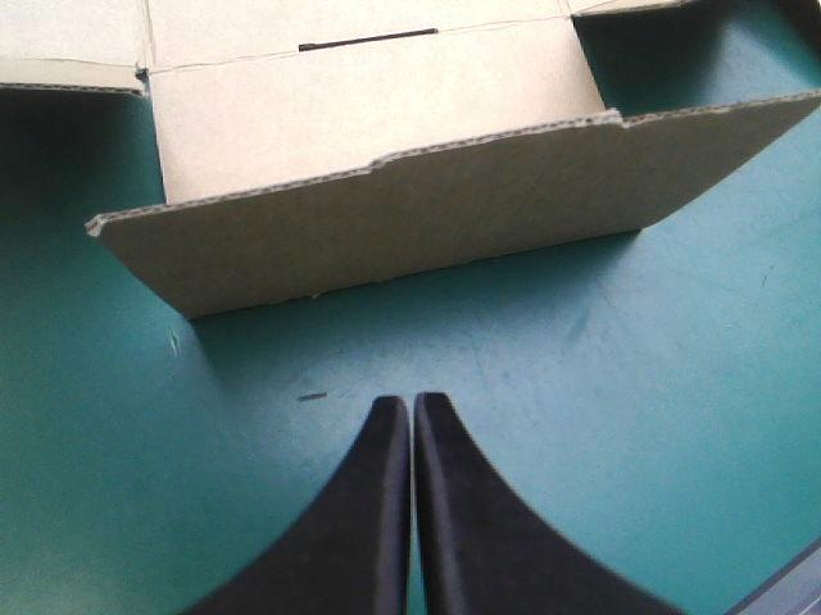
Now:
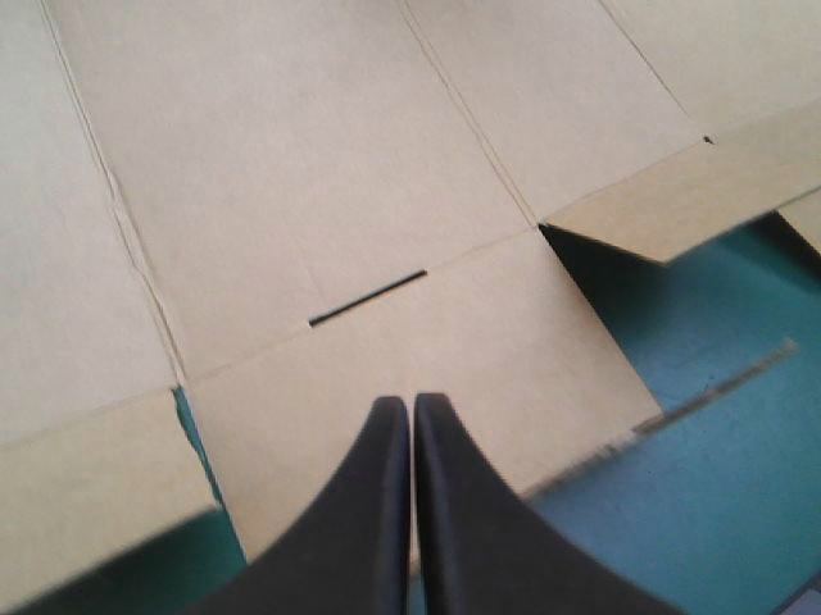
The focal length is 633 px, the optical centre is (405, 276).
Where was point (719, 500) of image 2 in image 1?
[776, 408]
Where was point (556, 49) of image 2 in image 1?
out of view
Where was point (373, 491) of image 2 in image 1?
on the gripper
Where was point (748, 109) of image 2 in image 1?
out of view
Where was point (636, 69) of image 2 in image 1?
out of view
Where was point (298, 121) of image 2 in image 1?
out of view
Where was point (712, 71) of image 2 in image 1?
out of view
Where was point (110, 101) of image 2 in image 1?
out of view
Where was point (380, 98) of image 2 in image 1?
out of view
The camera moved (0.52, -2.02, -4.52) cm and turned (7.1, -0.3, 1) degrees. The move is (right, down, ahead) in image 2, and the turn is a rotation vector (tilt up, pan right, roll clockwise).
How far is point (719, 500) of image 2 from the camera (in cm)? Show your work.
In image 1: (776, 408)
Lens distortion: small
With the camera's turn undone = (776, 408) rotated by (-7.1, 0.3, -1) degrees = (796, 486)
Parallax in x = 796 − 719 = 77 px
Pixels from centre = 796 − 405 = 391 px
Depth = (focal length × move right − pixels from centre × move ahead) ÷ parallax = (633 × 0.52 − 391 × (-4.52)) ÷ 77 = (329.16 − (-1767.32)) ÷ 77 = 2096.48 ÷ 77 = 27.2 cm
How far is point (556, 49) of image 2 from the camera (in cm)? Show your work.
In image 1: out of view, so can't triangulate
Depth ≈ 37.9 cm
